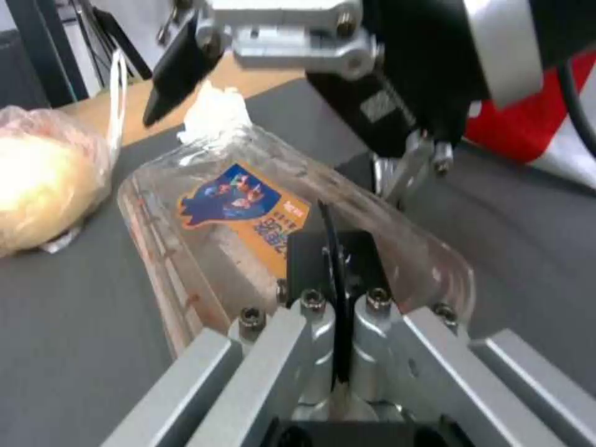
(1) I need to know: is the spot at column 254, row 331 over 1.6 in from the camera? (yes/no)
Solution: yes
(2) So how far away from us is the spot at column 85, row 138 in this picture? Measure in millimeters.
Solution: 251 mm
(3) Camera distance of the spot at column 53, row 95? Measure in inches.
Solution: 24.7 in
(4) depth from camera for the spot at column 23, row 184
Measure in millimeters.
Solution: 211 mm
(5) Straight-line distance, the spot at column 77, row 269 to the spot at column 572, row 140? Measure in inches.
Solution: 12.9 in
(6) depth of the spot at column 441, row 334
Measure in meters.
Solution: 0.079 m
